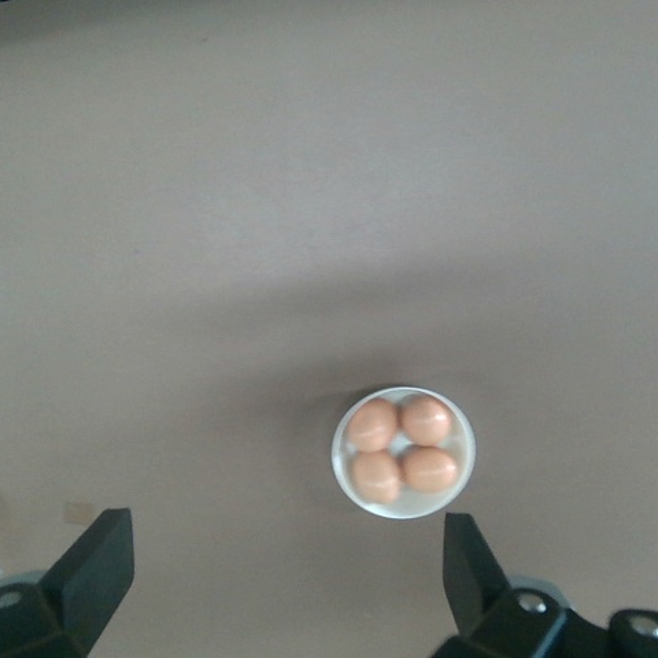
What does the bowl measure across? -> roughly 0.124 m
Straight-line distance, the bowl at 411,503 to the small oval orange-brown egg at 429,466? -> roughly 0.039 m
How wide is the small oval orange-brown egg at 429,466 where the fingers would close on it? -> roughly 0.046 m
